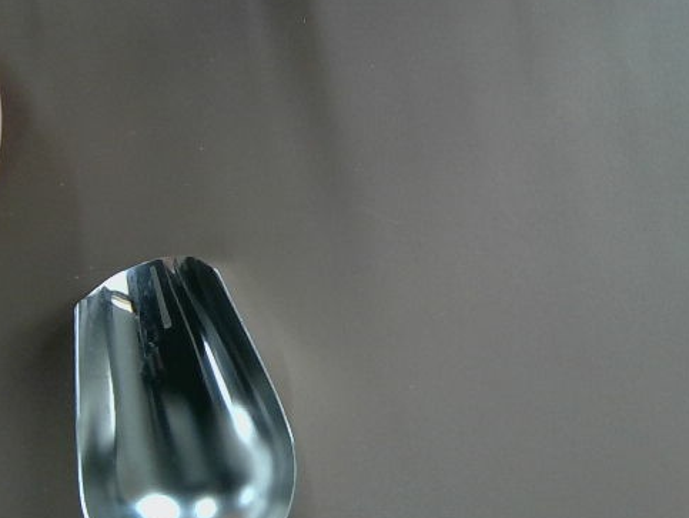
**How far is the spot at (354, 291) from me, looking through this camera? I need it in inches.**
13.2

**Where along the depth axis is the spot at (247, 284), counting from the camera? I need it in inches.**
13.2

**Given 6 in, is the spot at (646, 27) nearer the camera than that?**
No

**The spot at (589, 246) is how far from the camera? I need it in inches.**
13.3

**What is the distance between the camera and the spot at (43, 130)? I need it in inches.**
13.0

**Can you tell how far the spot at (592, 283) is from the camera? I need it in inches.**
13.3

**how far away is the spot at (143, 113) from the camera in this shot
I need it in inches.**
13.0

